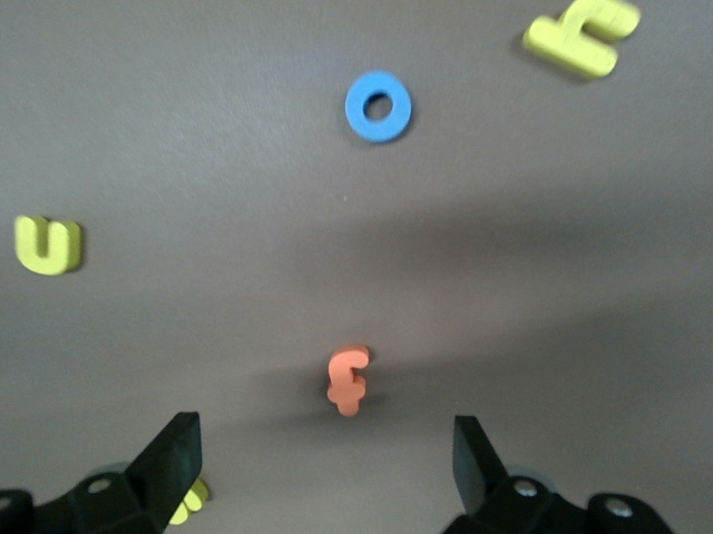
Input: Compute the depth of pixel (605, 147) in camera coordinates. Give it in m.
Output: 0.166m
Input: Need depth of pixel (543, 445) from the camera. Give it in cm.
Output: 19.2cm
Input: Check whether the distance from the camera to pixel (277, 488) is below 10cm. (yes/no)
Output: No
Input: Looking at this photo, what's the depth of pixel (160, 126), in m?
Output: 0.178m
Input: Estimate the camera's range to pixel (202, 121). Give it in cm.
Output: 17.7cm
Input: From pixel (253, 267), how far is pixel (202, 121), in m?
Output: 0.064m
